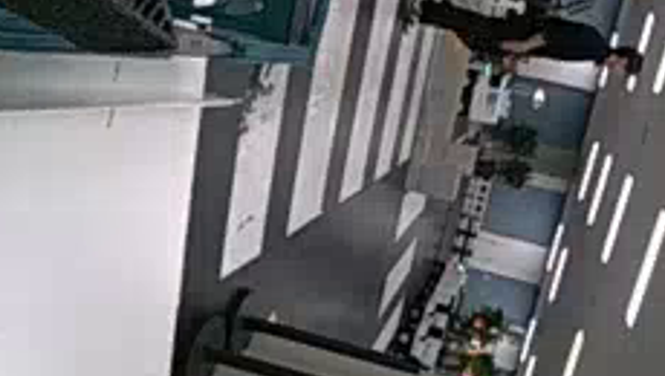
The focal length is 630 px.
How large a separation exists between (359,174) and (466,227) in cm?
1097.8

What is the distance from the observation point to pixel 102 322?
57.6 centimetres

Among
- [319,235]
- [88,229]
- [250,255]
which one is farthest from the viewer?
[319,235]

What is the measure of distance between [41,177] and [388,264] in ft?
21.604

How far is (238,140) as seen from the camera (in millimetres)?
2566

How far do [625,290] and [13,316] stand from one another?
285.38 inches

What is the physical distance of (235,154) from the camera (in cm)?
258.0

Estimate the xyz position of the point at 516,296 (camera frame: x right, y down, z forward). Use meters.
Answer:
(4.498, 2.653, 14.816)

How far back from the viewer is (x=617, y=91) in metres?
11.221

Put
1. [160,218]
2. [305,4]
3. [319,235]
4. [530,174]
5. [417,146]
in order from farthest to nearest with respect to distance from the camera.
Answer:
[530,174], [417,146], [319,235], [160,218], [305,4]

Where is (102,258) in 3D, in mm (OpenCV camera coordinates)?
(-193, 61, 556)

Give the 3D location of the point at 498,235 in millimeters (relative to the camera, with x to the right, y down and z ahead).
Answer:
(4084, 1167, 14985)

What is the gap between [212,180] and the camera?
2.433m

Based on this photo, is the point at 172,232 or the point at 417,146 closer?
the point at 172,232

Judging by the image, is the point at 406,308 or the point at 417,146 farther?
the point at 406,308

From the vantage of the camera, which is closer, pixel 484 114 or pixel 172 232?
pixel 172 232

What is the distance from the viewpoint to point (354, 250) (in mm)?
5110

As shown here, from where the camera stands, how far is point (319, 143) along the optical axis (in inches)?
139.62

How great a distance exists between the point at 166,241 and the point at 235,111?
1882 mm

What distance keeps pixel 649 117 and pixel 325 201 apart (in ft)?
19.362

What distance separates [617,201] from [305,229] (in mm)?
6435

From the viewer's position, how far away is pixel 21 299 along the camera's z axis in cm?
47.5

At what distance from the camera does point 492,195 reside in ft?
49.229
